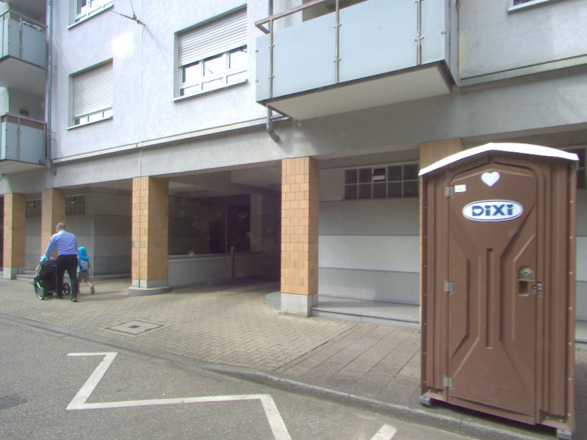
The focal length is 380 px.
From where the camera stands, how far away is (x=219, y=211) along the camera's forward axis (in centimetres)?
1767

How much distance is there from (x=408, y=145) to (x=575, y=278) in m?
3.56

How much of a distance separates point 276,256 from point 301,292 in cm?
694

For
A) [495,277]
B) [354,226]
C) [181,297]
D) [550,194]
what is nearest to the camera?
[550,194]

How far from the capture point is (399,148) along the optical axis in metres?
6.11

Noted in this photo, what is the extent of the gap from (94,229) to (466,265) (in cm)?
1266

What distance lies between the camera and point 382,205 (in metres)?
7.39

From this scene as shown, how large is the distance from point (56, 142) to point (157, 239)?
17.1ft

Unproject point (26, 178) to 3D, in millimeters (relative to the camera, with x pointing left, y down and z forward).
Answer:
(8704, -1291, 12655)

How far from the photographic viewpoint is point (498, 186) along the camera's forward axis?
294 cm

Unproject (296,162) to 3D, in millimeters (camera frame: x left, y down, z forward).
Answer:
(-67, -1012, 6980)

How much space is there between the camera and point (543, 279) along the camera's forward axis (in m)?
2.75

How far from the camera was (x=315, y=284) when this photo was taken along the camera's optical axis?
693 centimetres

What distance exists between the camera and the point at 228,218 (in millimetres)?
16533

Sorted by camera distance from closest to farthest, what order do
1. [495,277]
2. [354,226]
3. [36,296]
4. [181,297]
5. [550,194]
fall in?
[550,194] → [495,277] → [354,226] → [181,297] → [36,296]

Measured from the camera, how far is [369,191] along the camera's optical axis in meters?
7.65

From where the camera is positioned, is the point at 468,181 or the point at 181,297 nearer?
the point at 468,181

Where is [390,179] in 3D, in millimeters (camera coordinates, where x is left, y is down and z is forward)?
(-1939, -776, 7433)

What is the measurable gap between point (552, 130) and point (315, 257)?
408 centimetres

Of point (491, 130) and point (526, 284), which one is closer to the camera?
point (526, 284)

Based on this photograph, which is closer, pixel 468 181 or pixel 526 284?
pixel 526 284

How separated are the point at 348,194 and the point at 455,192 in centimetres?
478

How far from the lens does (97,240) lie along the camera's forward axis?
506 inches
